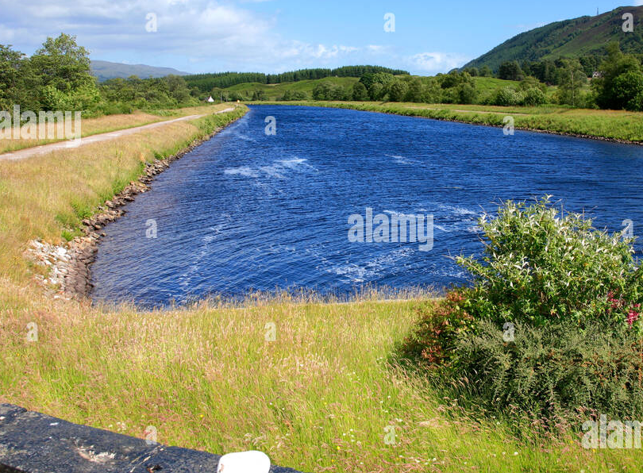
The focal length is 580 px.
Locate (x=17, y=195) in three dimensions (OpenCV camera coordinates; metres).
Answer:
(-11.46, -1.50, 23.68)

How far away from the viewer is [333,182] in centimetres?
4015

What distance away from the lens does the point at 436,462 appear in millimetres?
5509

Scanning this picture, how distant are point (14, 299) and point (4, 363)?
10.4 ft

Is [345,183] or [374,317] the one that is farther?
[345,183]

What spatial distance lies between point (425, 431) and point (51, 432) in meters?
3.60

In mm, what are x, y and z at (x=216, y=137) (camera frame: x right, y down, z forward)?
(-13160, -12527, 76918)

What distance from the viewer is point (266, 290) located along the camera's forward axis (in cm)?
1876

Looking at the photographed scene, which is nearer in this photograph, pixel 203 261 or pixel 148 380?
pixel 148 380

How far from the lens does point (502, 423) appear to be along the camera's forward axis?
248 inches

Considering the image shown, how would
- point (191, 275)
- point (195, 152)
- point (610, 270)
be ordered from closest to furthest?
point (610, 270) → point (191, 275) → point (195, 152)

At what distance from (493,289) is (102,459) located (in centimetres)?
514

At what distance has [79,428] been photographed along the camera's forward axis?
5.45 meters

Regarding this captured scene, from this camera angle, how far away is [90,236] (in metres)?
25.3

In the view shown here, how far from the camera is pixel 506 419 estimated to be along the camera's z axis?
6.38 meters

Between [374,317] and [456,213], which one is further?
[456,213]

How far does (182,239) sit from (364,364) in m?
18.5

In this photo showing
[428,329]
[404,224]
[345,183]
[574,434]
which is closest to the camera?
[574,434]

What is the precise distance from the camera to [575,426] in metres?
6.07

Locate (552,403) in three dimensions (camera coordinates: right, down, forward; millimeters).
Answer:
(2625, 1905, 6243)

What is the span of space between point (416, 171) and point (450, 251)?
23.1 meters

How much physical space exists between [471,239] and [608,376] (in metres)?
17.8

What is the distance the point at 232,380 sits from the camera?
727 centimetres
